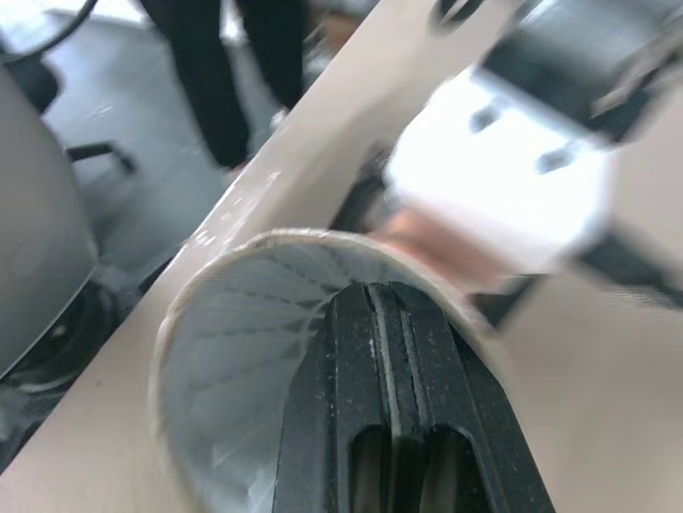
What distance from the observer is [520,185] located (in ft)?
0.31

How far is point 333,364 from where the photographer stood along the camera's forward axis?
65 millimetres

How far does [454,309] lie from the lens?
3.01 inches

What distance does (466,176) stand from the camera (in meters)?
0.09

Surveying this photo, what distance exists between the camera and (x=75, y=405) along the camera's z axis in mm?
221

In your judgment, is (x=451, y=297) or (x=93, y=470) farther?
(x=93, y=470)

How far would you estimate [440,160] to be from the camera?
0.309 ft

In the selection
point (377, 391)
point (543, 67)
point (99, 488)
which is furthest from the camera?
point (99, 488)

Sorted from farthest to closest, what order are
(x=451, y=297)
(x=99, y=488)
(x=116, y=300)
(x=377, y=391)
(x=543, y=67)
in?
(x=116, y=300) → (x=99, y=488) → (x=543, y=67) → (x=451, y=297) → (x=377, y=391)

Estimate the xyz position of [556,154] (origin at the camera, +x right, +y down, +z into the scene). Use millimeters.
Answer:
(51, -25, 100)

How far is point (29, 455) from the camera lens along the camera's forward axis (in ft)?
0.69

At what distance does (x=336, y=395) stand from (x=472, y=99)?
84 millimetres

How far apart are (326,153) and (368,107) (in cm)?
5.3

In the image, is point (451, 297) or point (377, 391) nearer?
point (377, 391)

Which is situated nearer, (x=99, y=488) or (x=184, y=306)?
(x=184, y=306)

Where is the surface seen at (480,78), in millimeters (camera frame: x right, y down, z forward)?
(38, -50, 116)

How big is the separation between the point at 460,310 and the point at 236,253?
0.04 m

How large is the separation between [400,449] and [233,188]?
25.1 centimetres

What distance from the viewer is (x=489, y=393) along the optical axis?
62 millimetres

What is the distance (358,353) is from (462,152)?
0.186 feet

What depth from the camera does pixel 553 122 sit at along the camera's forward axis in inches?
4.46

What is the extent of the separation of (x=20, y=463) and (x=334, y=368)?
23.5cm

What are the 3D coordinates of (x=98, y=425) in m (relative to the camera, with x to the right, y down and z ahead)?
(-0.127, 0.088, 0.216)
